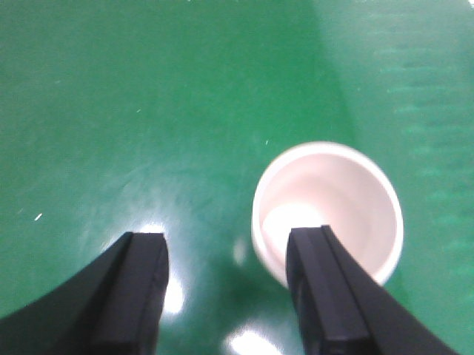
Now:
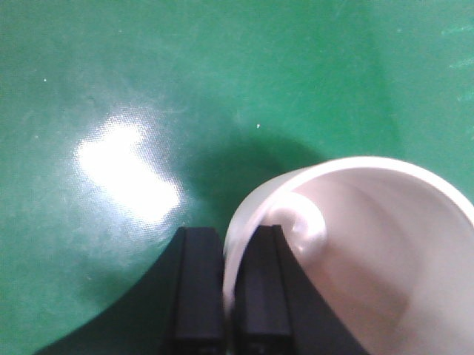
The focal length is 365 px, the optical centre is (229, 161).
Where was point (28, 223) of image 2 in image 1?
[115, 196]
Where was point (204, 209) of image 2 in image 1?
[229, 194]
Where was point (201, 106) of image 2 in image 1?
[230, 129]
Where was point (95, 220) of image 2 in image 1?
[158, 196]
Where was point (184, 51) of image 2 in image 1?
[221, 97]
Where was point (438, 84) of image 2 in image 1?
[387, 121]
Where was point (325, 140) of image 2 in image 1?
hidden
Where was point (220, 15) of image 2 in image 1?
[244, 77]
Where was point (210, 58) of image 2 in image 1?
[237, 101]
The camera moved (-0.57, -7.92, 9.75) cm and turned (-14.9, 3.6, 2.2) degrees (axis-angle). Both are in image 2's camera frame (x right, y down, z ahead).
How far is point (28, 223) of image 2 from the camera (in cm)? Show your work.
Same point in image 1: (115, 196)
Lens distortion: small
Corrected for the turn = (115, 196) rotated by (14.9, -3.6, -2.2) degrees = (88, 105)
Parallax in y = 105 - 223 = -118 px
Pixels from centre = 105 - 161 = -56 px
Depth = (focal length · move down - pixels from centre · move ahead) / parallax = (365 · (-7.92) - (-56) · 9.75) / (-118) = (-2890.8 - (-546)) / (-118) = -2344.8 / (-118) = 19.9 cm
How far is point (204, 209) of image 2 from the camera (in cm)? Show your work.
Same point in image 1: (229, 194)
Lens distortion: small
Corrected for the turn = (229, 194) rotated by (14.9, -3.6, -2.2) degrees = (205, 99)
Parallax in y = 99 - 209 = -110 px
Pixels from centre = 99 - 161 = -62 px
Depth = (focal length · move down - pixels from centre · move ahead) / parallax = (365 · (-7.92) - (-62) · 9.75) / (-110) = (-2890.8 - (-604.5)) / (-110) = -2286.3 / (-110) = 20.8 cm
